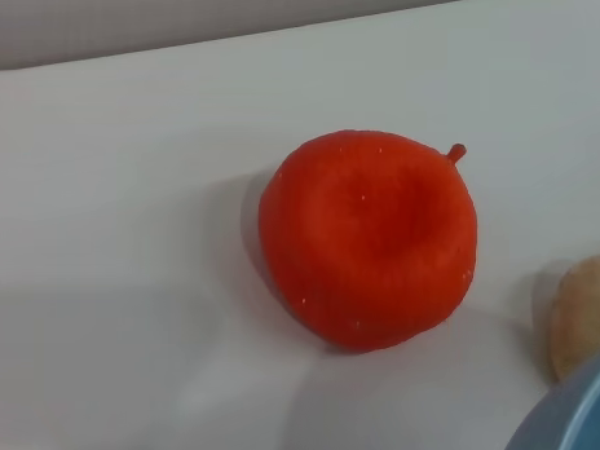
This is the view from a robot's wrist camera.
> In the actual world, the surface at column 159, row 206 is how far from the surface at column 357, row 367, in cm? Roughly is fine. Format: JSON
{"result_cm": 10}
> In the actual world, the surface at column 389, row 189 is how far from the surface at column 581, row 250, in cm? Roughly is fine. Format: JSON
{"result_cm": 12}
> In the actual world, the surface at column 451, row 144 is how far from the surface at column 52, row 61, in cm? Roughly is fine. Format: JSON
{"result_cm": 19}
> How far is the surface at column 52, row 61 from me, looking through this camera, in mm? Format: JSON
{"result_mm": 364}
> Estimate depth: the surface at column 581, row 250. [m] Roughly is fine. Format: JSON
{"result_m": 0.36}
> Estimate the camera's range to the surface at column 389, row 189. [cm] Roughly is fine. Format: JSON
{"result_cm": 28}
